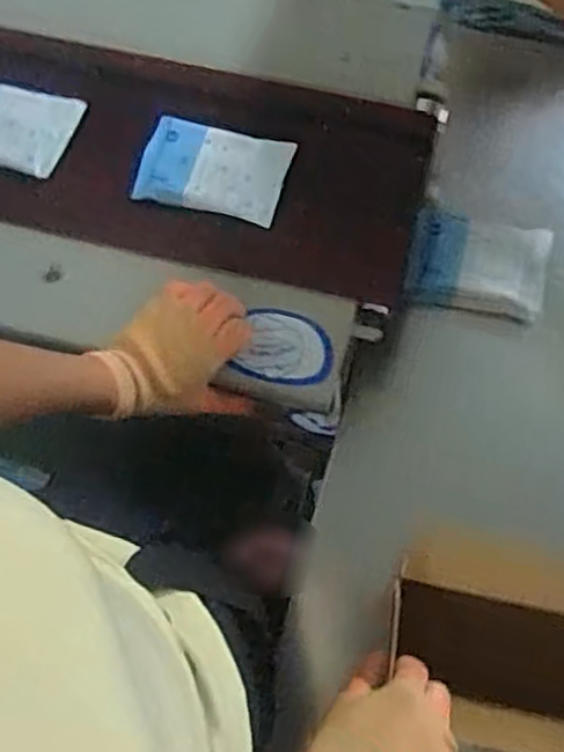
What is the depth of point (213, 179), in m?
0.707
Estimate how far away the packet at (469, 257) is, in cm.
76.3
